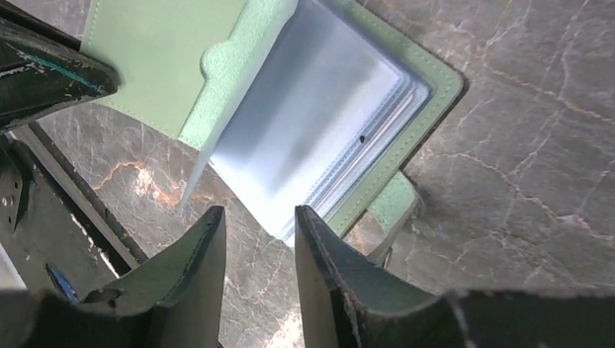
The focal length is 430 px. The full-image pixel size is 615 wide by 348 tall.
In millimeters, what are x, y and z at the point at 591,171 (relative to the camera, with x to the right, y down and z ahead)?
(86, -1, 139)

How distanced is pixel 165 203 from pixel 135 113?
67 mm

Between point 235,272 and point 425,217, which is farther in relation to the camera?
point 235,272

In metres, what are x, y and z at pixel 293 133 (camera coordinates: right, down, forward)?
(-0.007, -0.018, 0.192)

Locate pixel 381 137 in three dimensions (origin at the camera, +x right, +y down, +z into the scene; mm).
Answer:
(28, -14, 172)

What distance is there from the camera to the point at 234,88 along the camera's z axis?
199mm

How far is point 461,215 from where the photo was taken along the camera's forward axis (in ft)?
0.530

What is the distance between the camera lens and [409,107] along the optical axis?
0.541ft

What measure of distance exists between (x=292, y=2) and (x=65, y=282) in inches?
11.65

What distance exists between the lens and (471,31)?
0.153m

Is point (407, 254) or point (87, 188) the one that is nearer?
point (407, 254)

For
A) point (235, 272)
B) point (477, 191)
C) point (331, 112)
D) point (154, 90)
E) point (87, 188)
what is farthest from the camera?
point (87, 188)

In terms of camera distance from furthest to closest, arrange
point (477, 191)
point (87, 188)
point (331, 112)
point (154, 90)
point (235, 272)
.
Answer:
1. point (87, 188)
2. point (235, 272)
3. point (154, 90)
4. point (331, 112)
5. point (477, 191)

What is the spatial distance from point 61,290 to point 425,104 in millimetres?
323

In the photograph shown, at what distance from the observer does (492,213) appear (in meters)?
0.156

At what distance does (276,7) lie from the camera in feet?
0.586

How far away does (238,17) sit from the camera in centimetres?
18.0

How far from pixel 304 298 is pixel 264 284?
0.106 m

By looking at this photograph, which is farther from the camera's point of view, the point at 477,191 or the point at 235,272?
the point at 235,272

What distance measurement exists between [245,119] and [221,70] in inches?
1.00

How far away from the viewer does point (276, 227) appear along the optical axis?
0.669 feet

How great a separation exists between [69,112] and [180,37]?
0.592ft

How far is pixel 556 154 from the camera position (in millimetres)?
144
